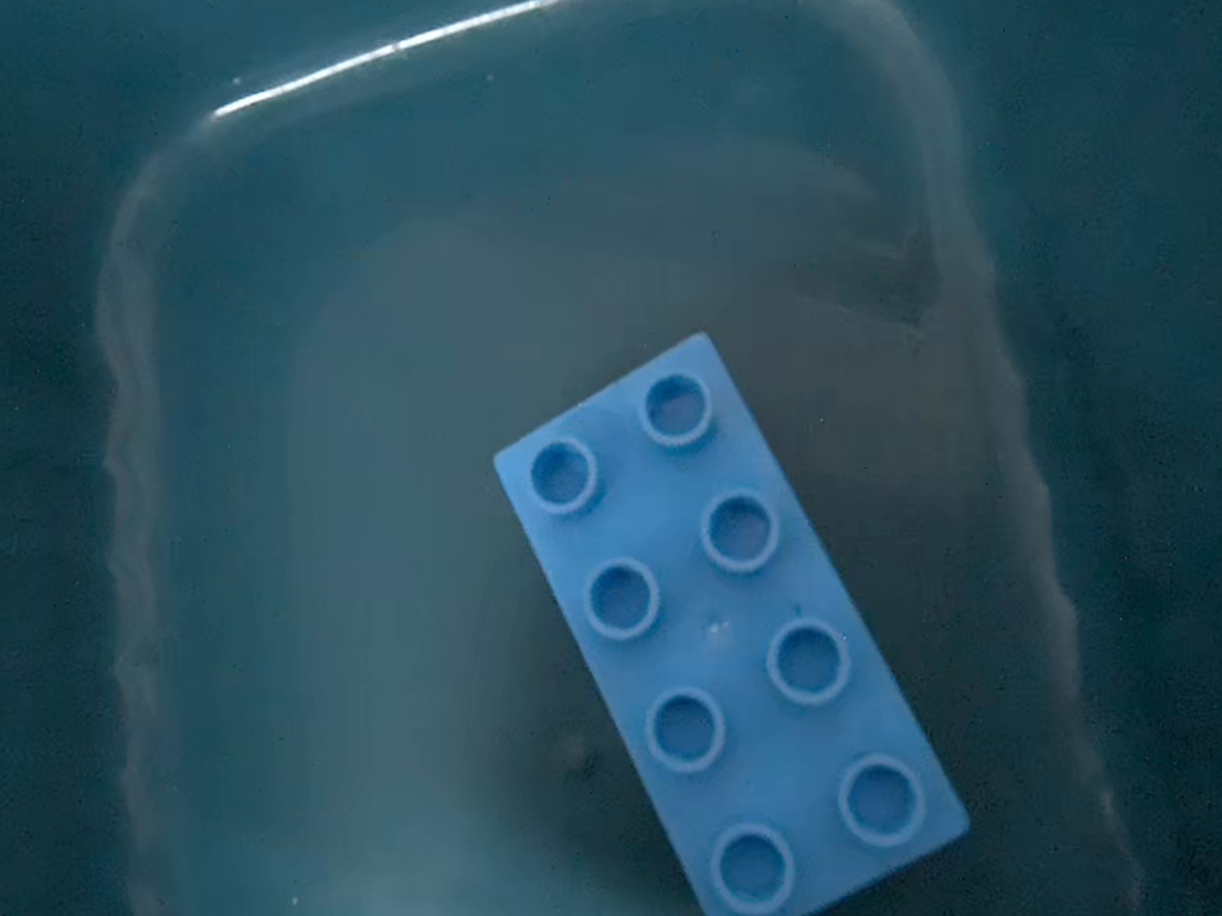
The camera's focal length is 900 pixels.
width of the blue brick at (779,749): 31 millimetres.
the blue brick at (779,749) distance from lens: 104 millimetres.
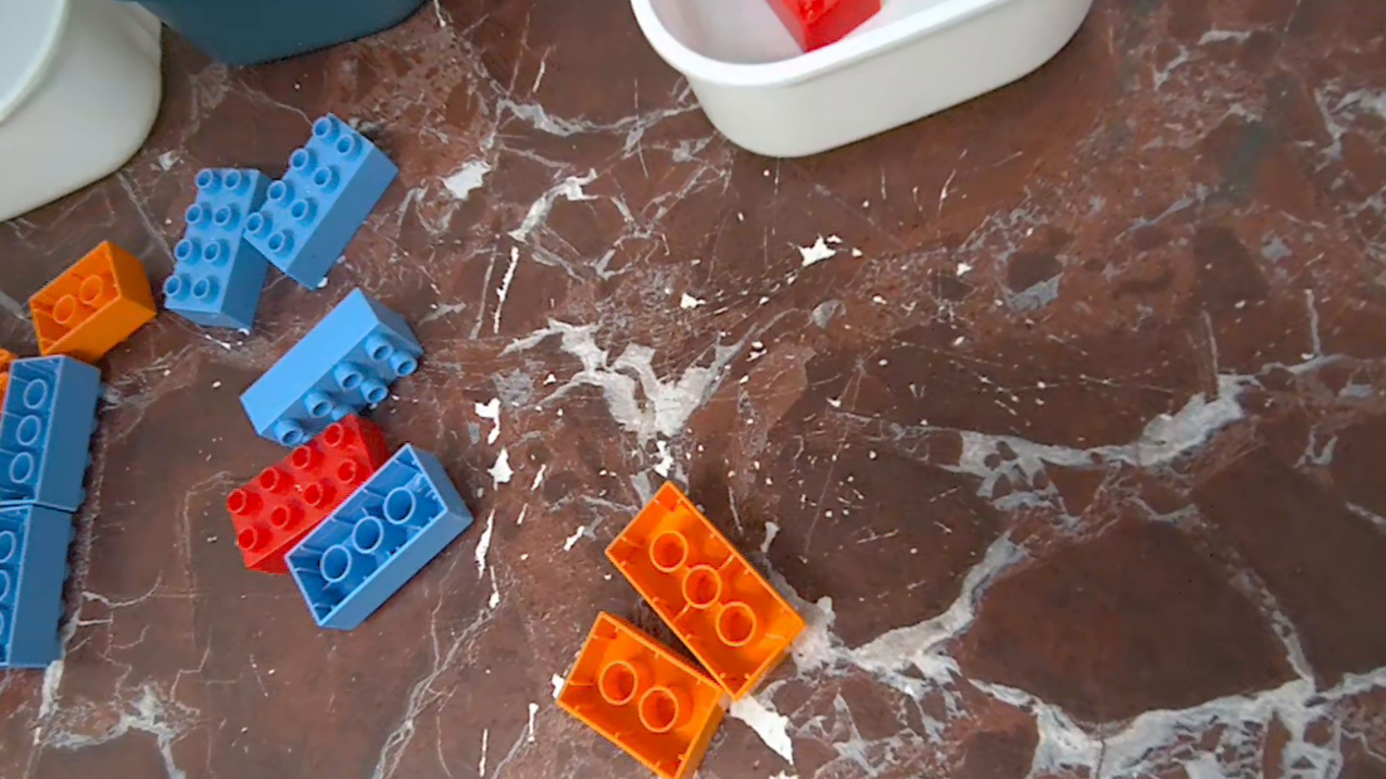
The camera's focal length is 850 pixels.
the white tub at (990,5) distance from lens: 244 millimetres.
